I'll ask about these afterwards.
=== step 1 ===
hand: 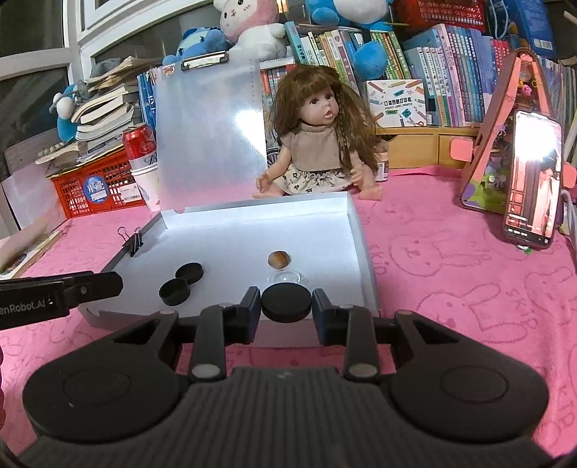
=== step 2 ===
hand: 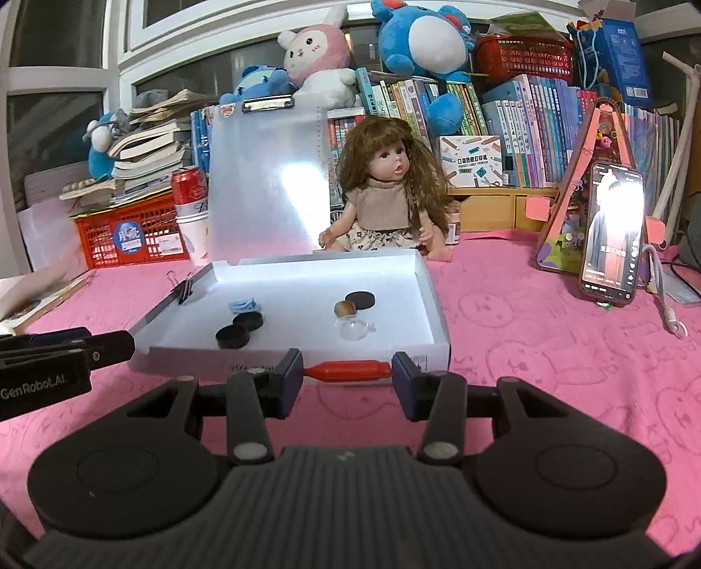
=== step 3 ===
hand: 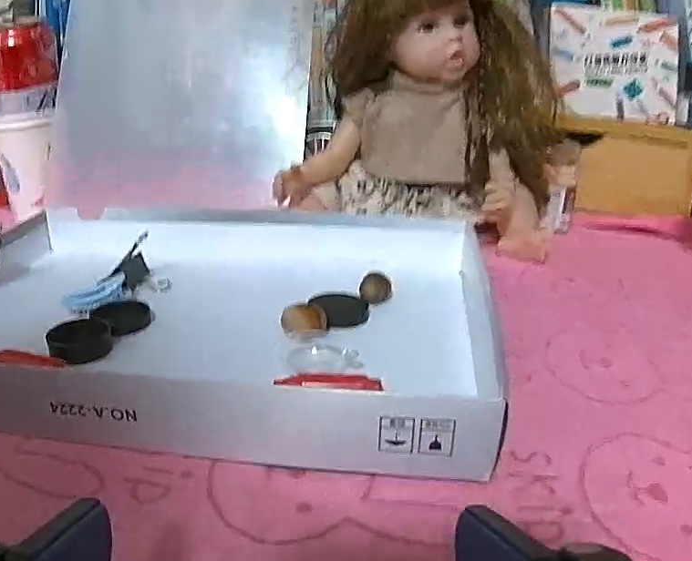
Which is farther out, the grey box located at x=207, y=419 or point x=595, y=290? point x=595, y=290
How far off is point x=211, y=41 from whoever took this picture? 21.7 inches
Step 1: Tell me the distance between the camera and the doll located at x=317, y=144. 17.0 inches
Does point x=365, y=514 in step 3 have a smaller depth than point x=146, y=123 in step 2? yes
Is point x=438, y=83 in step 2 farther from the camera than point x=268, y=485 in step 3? yes
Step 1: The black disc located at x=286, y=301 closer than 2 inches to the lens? no
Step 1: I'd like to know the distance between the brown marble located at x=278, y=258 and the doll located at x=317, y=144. 9.2 inches
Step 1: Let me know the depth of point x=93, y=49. 23.2 inches
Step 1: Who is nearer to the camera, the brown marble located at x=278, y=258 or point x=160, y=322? point x=160, y=322
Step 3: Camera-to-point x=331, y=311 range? 14.1 inches
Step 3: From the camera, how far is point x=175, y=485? 9.0 inches
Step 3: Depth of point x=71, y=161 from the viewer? 21.5 inches
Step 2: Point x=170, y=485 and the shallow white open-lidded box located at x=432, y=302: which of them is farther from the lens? the shallow white open-lidded box located at x=432, y=302
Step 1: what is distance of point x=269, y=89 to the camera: 18.7 inches
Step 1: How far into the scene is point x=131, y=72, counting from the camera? 17.5 inches
